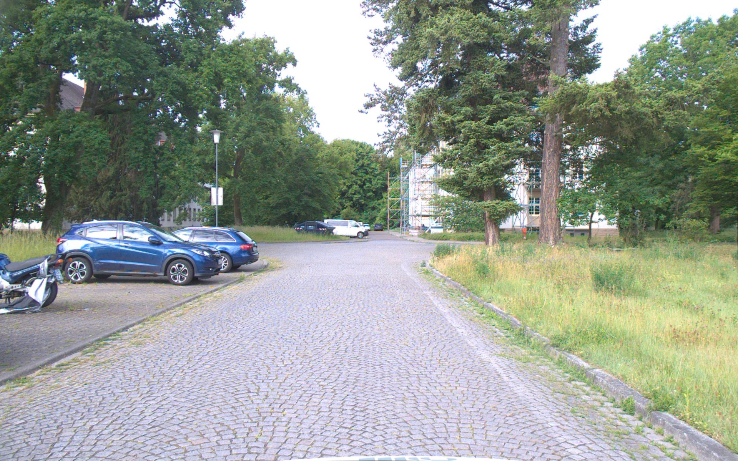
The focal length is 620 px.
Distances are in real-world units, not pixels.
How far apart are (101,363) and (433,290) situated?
9.15m

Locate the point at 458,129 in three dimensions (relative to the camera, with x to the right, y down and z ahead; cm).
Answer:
(374, -414, 2776)

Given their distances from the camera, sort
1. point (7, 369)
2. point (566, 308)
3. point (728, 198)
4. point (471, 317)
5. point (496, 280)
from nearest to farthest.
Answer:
point (7, 369), point (566, 308), point (471, 317), point (496, 280), point (728, 198)

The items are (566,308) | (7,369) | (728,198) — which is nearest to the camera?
(7,369)

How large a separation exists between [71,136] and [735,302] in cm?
3114

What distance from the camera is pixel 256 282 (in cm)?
1738

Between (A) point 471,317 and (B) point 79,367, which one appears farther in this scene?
(A) point 471,317

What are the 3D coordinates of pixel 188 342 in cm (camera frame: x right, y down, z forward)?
(-243, 143, 810)

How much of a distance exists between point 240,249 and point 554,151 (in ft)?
48.6

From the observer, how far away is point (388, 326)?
9.50 metres

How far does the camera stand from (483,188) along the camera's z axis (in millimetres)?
27979

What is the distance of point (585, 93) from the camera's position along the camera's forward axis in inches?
886

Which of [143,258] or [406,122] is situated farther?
[406,122]

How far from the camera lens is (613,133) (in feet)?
82.8

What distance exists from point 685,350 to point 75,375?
660 cm

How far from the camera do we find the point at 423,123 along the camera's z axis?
93.1ft

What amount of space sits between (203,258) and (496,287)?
764cm

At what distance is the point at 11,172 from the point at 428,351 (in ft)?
110

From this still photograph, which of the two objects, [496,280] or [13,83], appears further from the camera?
[13,83]

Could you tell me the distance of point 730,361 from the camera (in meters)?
6.42

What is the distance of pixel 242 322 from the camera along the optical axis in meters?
9.64

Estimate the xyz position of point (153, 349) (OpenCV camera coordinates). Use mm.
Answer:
(-2804, 1474, 7859)

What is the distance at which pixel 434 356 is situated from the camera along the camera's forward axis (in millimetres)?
7432
